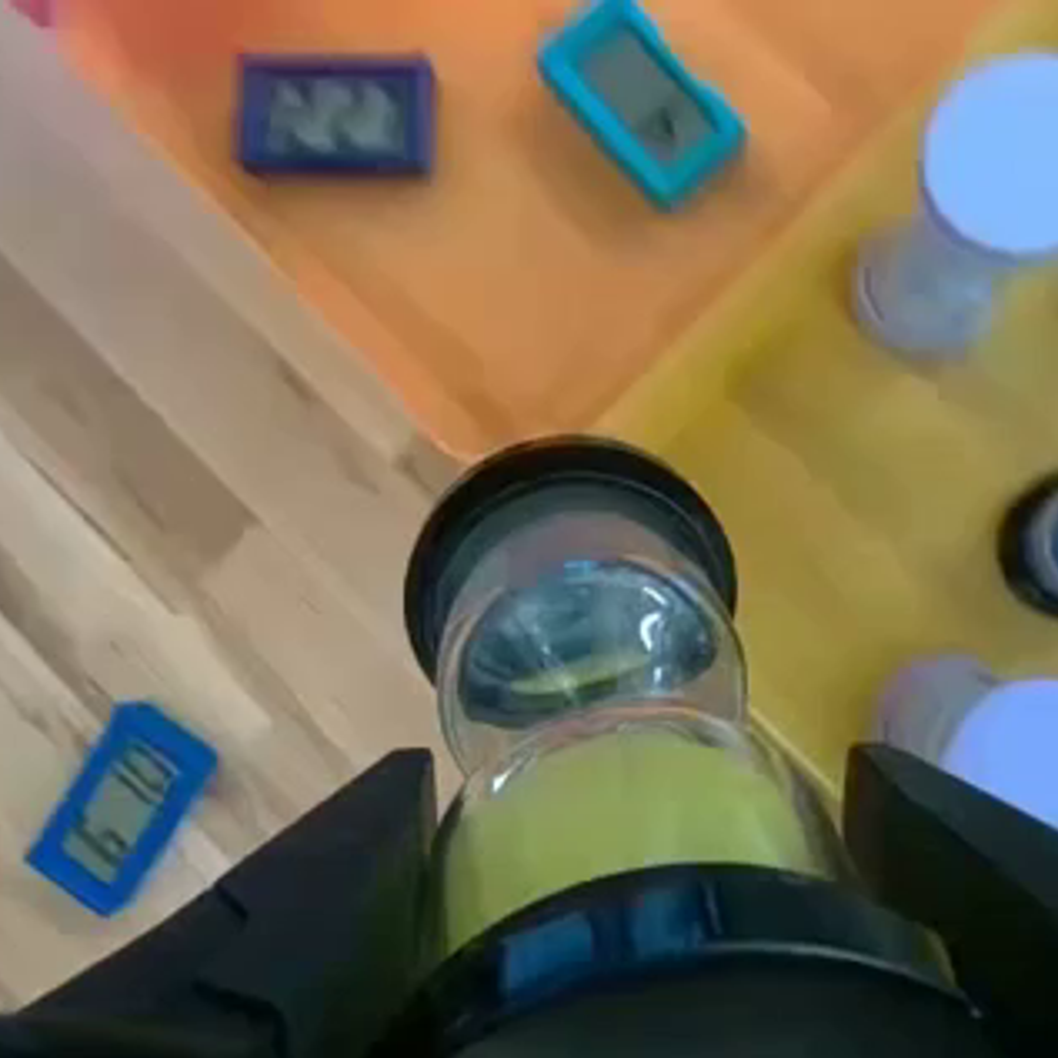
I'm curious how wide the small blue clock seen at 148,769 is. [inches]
about 1.4 in
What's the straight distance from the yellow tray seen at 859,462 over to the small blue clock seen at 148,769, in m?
about 0.246 m
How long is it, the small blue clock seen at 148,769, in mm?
about 65 mm
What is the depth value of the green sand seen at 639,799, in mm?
about 82 mm
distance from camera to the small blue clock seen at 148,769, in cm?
about 35.0 cm
